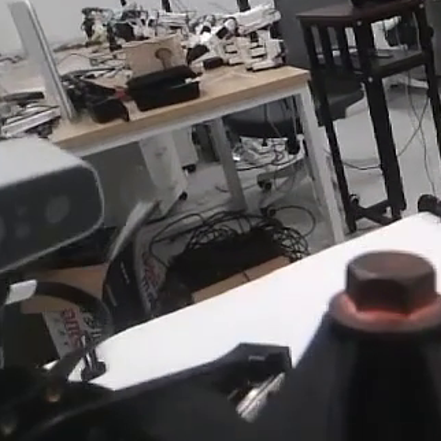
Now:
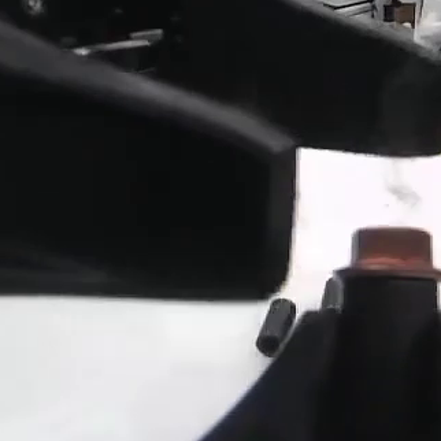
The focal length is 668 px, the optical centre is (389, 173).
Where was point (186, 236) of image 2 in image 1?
moved
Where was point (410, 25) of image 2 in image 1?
out of view
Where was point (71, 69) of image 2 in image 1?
moved
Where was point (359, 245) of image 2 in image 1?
moved
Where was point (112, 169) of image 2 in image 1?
moved
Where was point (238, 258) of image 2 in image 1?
moved
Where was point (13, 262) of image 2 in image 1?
moved
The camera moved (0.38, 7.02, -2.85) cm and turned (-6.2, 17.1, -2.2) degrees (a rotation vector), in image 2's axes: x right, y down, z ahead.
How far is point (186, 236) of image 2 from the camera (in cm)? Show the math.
Match in image 1: it moved, so can't triangulate
Depth ≈ 8.8 cm
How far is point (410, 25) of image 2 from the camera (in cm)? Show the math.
Match in image 1: out of view, so can't triangulate
Depth ≈ 303.8 cm
